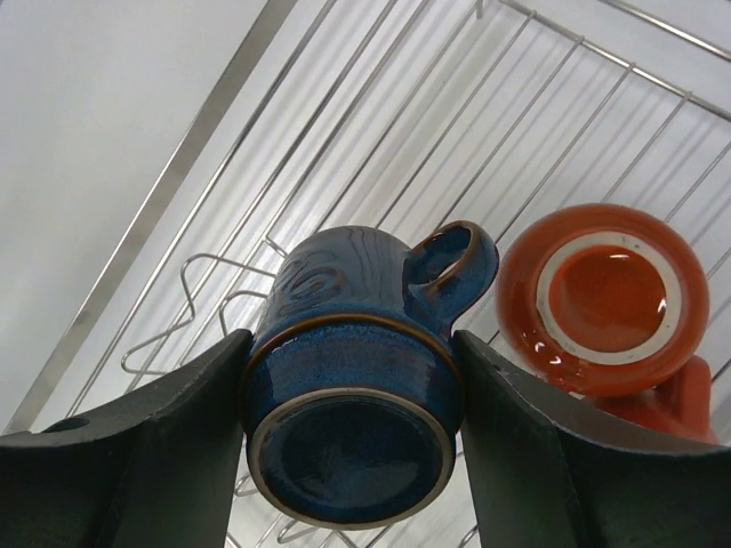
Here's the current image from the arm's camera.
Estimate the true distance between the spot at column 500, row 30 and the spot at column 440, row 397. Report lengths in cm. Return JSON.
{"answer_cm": 24.8}
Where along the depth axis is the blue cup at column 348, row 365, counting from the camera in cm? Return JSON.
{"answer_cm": 10.2}
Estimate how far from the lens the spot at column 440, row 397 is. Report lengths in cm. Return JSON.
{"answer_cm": 10.6}
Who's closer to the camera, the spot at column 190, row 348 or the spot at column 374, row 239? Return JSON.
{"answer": "spot at column 374, row 239"}
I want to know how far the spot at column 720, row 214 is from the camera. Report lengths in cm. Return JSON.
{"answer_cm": 22.8}
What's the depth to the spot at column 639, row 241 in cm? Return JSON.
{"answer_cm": 16.8}
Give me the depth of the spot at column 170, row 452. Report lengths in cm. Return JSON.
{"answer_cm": 7.9}
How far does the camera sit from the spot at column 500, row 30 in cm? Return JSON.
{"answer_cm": 26.7}
